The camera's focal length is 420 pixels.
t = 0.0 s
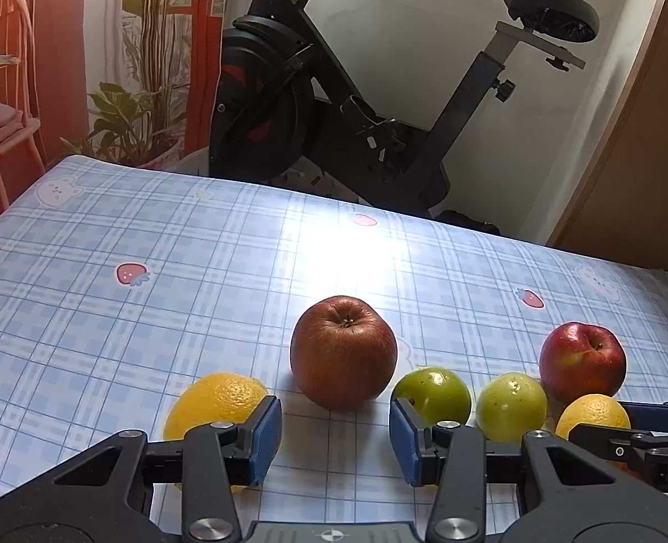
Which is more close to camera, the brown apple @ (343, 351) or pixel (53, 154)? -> The brown apple @ (343, 351).
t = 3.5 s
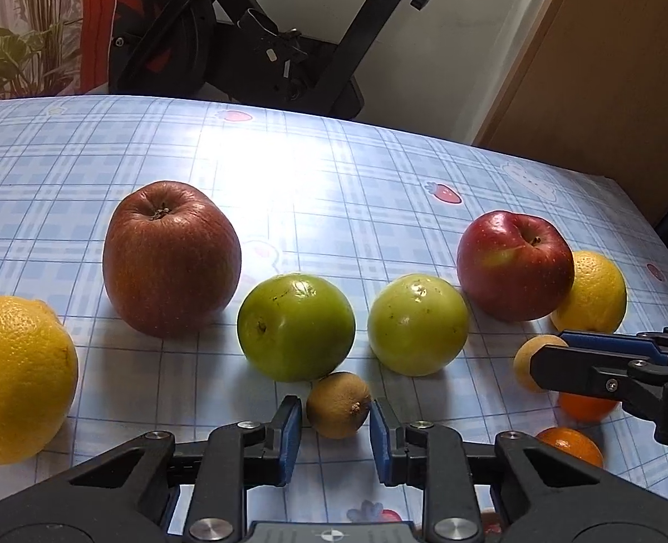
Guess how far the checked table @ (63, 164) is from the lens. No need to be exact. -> 243 millimeters.
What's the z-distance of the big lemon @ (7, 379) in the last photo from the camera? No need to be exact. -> 101 millimeters.
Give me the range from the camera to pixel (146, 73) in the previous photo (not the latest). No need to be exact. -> 775 millimeters.
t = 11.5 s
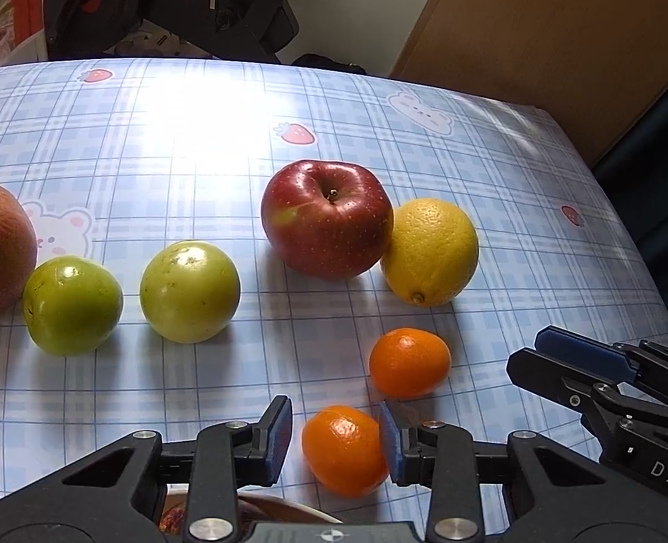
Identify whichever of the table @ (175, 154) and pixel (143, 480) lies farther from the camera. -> The table @ (175, 154).
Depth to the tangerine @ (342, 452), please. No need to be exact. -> 153 millimeters.
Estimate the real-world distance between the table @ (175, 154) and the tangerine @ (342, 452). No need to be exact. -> 218 millimeters.
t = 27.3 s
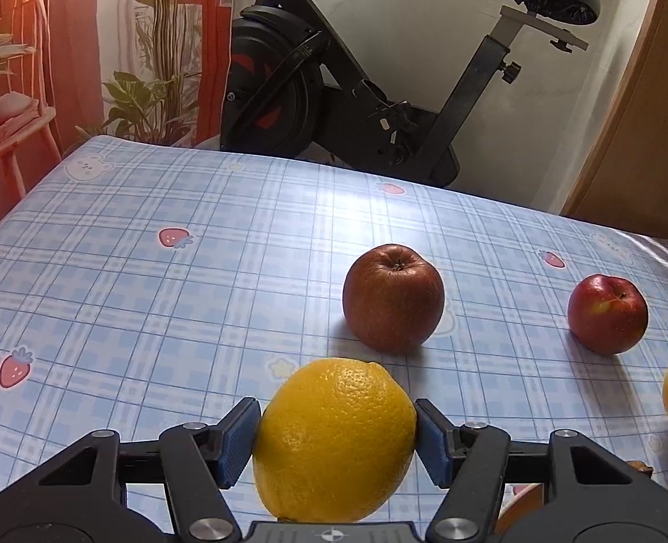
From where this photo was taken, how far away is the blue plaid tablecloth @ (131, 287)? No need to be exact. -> 281 millimeters.
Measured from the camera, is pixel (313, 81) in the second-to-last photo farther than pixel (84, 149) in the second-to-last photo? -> Yes.
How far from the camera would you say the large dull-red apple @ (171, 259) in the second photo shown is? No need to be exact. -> 154 millimeters.
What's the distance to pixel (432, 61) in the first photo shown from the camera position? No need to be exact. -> 1150 millimeters.
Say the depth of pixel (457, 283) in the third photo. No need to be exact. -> 215 millimeters.
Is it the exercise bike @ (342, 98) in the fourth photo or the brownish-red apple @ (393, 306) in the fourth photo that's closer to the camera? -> The brownish-red apple.
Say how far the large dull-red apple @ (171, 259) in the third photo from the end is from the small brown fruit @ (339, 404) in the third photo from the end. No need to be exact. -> 85 millimeters.
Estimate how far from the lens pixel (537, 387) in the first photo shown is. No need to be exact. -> 237 millimeters.
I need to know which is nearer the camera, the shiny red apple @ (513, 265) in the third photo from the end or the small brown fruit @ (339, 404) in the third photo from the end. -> The small brown fruit.
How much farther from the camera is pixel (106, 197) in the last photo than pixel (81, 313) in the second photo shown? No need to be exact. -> 187 millimeters.
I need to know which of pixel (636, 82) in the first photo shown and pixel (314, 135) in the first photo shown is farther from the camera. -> Pixel (314, 135) in the first photo shown.
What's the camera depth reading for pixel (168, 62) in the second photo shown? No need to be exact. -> 931 millimeters.
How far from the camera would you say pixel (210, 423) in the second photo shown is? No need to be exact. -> 159 millimeters.
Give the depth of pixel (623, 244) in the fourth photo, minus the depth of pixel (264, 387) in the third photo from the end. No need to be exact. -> 288 millimeters.
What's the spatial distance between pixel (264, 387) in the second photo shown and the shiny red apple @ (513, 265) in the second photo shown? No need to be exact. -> 139 millimeters.
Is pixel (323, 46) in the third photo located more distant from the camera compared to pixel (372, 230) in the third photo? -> Yes.
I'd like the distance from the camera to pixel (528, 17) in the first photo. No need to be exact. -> 661 millimeters.
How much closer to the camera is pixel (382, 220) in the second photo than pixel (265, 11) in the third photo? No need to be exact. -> 483 millimeters.
